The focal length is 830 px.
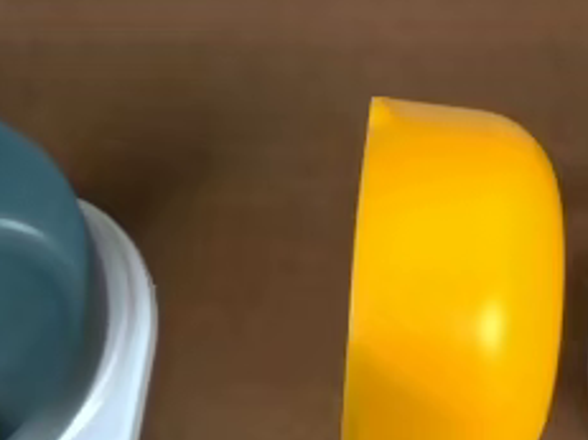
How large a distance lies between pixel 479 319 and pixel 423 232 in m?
0.01

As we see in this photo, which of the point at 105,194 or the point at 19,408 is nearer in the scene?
the point at 19,408

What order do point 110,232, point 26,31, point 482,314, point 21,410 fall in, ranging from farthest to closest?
point 26,31
point 110,232
point 21,410
point 482,314

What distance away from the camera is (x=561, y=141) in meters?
0.42

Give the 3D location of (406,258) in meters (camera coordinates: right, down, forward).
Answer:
(0.013, 0.005, 0.097)

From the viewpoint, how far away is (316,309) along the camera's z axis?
1.322 feet

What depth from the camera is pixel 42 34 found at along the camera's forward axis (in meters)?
0.51

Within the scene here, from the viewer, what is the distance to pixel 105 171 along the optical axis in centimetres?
46.1

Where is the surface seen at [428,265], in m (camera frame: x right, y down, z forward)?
(0.016, 0.005, 0.097)

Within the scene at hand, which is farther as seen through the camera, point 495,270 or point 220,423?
point 220,423

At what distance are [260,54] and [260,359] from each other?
179 mm

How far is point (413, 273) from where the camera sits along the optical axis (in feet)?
0.32

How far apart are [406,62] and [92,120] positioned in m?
0.18

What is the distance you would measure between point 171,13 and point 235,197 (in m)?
0.13

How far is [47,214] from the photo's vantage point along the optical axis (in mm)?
383

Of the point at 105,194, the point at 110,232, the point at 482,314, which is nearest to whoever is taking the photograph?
the point at 482,314

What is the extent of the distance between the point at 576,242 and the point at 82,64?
11.76 inches

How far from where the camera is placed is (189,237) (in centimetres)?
43.3

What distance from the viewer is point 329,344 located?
1.292ft

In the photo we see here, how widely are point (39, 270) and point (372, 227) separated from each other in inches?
12.61

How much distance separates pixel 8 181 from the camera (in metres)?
0.38

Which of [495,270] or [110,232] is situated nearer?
[495,270]

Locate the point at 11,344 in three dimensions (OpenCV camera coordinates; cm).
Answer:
(-12.6, 5.6, 38.2)
